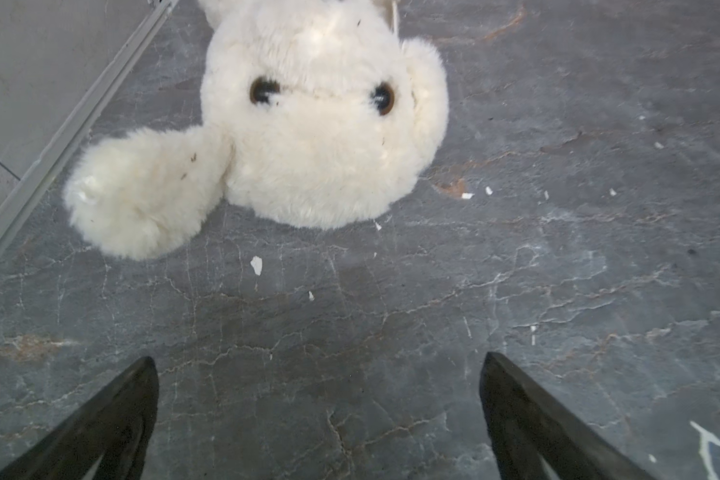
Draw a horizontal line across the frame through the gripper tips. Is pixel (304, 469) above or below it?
below

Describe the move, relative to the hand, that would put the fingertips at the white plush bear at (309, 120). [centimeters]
left 0.4cm; up 5.4cm; forward 7.5cm

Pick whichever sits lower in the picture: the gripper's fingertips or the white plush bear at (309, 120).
the gripper's fingertips

